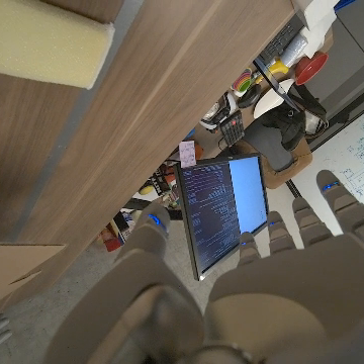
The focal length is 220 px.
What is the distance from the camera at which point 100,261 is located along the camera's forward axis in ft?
4.44

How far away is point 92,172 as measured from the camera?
1.661ft

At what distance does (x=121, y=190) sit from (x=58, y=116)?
12.51 inches

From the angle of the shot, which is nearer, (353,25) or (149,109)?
(149,109)

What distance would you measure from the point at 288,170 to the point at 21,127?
176.4 cm

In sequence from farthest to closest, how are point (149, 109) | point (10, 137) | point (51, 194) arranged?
point (51, 194) → point (149, 109) → point (10, 137)

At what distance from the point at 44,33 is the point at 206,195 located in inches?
25.74

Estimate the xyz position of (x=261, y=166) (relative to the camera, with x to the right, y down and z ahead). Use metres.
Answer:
(0.454, -0.083, 1.208)

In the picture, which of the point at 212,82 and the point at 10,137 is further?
the point at 212,82

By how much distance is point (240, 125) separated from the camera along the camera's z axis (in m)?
1.14

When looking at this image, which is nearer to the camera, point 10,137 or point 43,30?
point 43,30

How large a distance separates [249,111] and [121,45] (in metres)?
0.90

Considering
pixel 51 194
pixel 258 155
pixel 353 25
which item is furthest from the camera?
pixel 353 25

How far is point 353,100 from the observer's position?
160.6 cm

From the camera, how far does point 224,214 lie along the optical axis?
0.90 metres

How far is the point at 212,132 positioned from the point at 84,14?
2.595 ft

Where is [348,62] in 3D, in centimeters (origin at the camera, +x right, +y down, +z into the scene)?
(135.5, -90.8, 162.2)

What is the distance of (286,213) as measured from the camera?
1.89 m

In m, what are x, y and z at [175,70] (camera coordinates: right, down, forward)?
(-0.006, -0.163, 0.374)

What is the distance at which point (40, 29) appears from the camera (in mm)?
239

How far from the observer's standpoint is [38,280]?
3.096 ft

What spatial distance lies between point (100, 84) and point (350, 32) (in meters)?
2.16

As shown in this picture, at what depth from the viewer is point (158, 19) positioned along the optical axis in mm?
292
